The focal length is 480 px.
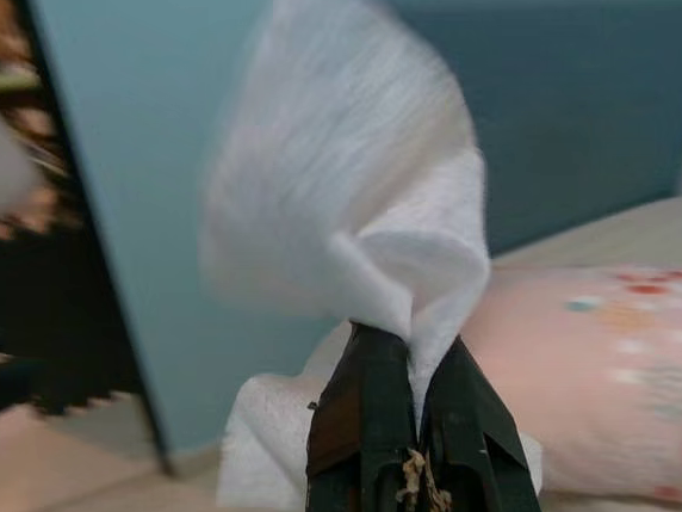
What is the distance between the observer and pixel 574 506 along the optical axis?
0.50 meters

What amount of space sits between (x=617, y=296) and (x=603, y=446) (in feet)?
0.57

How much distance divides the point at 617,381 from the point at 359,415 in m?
0.47

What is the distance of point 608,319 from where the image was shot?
1.631ft

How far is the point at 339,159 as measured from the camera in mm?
81

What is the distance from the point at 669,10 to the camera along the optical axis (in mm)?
856

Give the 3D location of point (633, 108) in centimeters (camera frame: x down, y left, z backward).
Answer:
(-28.4, -56.2, -91.0)

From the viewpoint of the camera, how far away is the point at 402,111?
3.25 inches

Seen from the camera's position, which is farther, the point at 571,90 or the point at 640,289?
the point at 571,90

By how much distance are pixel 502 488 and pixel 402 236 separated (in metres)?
0.04

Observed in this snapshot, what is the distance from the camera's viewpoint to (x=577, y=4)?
0.79 metres

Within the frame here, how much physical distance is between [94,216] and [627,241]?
91.6 centimetres

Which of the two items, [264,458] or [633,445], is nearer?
[264,458]

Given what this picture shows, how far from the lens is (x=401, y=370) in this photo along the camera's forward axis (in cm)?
7.3

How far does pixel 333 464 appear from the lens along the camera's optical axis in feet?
0.22

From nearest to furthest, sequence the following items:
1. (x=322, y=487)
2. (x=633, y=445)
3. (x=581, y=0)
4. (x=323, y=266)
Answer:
(x=322, y=487) < (x=323, y=266) < (x=633, y=445) < (x=581, y=0)

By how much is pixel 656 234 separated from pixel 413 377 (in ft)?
3.28

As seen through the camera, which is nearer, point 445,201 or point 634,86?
point 445,201

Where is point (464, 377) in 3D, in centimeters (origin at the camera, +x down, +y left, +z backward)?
(1.8, -1.9, -7.2)

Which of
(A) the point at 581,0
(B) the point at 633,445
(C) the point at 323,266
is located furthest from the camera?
(A) the point at 581,0

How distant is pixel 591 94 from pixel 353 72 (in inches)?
36.86

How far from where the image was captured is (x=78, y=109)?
0.68 meters

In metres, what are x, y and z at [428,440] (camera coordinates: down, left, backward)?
(0.025, -0.012, -0.066)
